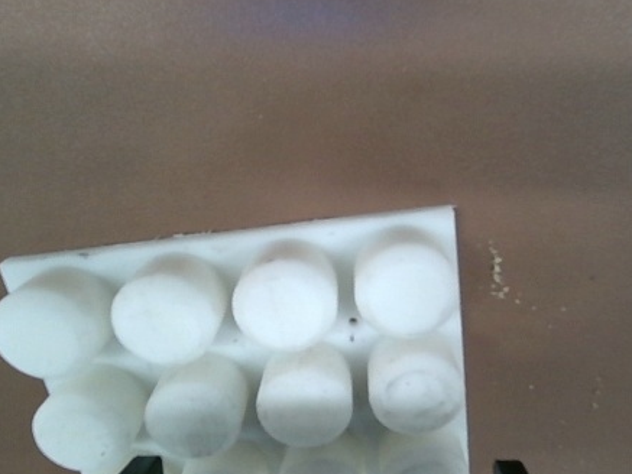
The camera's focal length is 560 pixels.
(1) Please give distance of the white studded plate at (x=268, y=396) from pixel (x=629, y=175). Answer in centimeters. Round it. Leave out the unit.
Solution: 12
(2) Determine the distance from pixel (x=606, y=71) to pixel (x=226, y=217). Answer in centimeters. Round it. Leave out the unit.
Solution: 11
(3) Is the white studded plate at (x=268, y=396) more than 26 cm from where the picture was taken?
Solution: No
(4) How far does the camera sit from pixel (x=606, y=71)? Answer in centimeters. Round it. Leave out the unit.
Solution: 14
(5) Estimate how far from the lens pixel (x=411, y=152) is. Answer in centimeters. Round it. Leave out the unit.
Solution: 16
